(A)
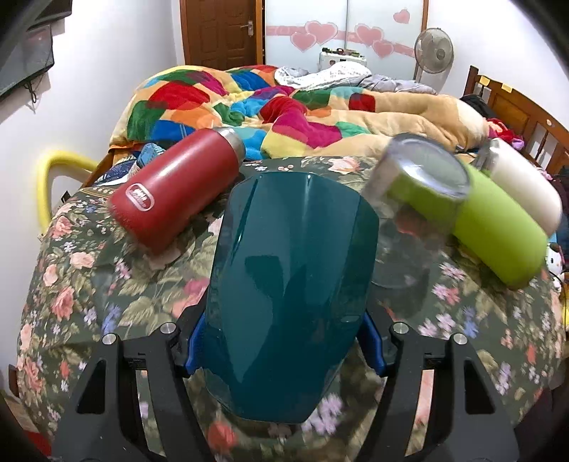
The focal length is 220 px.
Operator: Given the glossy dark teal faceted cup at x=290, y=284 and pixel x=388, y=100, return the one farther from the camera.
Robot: Pixel x=388, y=100
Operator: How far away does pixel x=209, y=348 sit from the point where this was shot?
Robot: 6.9 centimetres
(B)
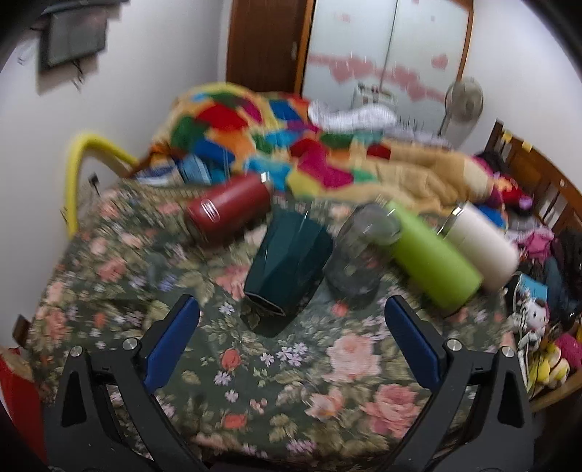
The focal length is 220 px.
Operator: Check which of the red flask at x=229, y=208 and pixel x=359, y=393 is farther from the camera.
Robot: The red flask at x=229, y=208
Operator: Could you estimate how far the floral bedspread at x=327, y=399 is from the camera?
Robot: 16.0 centimetres
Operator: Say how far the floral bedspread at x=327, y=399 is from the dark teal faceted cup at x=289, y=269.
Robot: 12.9 centimetres
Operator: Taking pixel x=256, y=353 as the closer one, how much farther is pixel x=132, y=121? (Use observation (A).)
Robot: 38.9 centimetres
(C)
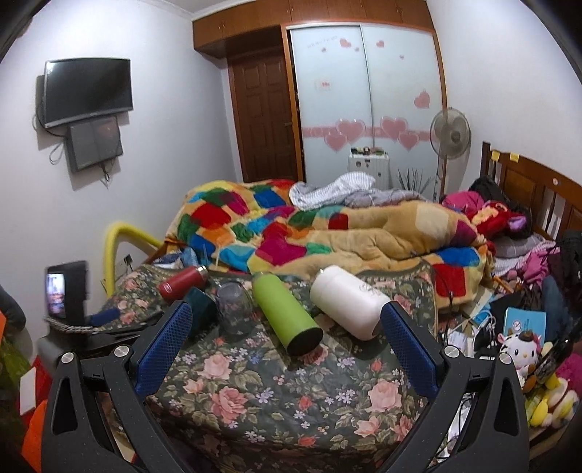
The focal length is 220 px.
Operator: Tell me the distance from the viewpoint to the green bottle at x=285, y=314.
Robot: 34.3 centimetres
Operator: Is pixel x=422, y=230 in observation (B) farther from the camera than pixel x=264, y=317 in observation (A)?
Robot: Yes
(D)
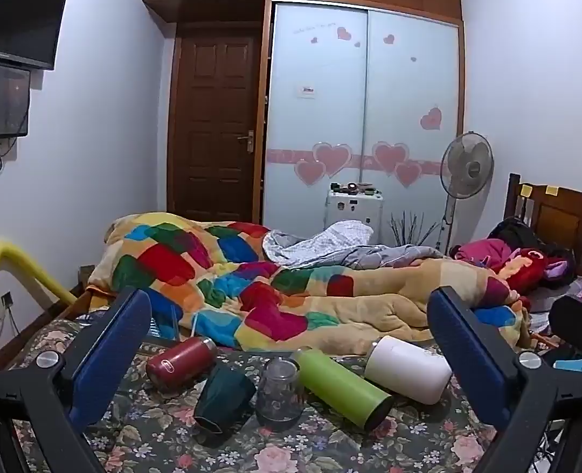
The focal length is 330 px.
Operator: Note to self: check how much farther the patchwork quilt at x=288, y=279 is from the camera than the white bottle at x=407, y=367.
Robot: 59.5 centimetres
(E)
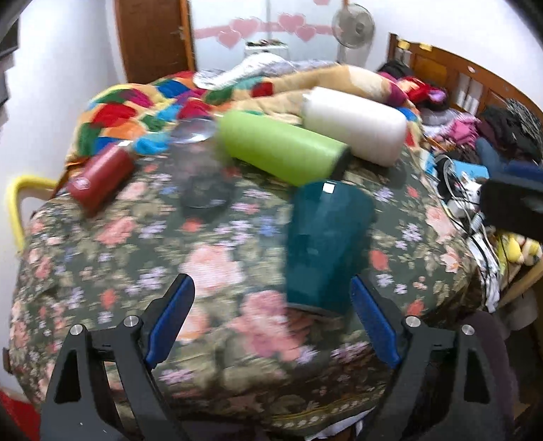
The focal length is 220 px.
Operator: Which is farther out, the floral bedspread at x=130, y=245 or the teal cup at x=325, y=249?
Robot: The floral bedspread
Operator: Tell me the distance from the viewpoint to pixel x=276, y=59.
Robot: 80.2 centimetres
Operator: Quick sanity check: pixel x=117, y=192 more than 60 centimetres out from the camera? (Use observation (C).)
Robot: Yes
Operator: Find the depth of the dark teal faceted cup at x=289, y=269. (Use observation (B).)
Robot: 19.4 centimetres
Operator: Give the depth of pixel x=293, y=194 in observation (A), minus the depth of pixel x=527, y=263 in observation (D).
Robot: -95.2 centimetres
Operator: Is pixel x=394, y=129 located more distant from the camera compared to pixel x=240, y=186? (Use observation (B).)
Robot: Yes
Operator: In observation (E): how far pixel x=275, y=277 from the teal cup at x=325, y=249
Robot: 7.5 centimetres
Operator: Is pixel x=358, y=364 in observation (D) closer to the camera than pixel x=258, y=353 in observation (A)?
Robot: No
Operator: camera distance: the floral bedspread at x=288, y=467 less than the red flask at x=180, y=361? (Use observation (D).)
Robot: Yes
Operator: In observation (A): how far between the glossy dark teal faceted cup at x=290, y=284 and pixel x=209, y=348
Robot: 4.1 centimetres
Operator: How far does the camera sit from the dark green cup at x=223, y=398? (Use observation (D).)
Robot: 41.2 centimetres
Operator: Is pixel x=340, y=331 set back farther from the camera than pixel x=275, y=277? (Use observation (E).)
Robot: No
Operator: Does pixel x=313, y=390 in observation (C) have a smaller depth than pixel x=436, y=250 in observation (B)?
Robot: No
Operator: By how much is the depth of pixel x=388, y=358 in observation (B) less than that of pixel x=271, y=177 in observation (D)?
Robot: 216.5 centimetres
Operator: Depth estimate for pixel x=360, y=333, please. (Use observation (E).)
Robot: 14.8 centimetres
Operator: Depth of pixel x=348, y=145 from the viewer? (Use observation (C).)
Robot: 197.3 centimetres
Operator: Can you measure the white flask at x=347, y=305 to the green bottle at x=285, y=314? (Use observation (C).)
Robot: 9.9 centimetres
